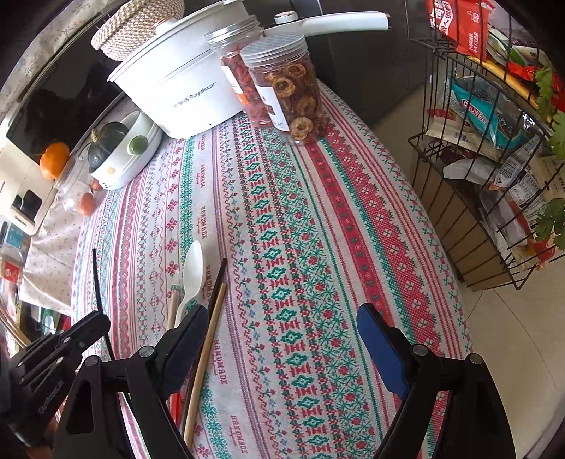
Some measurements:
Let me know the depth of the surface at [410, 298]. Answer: about 0.133 m
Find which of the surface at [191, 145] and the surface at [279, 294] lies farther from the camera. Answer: the surface at [191, 145]
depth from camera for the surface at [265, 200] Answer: about 0.208 m
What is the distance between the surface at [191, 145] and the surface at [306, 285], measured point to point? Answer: about 0.274 m
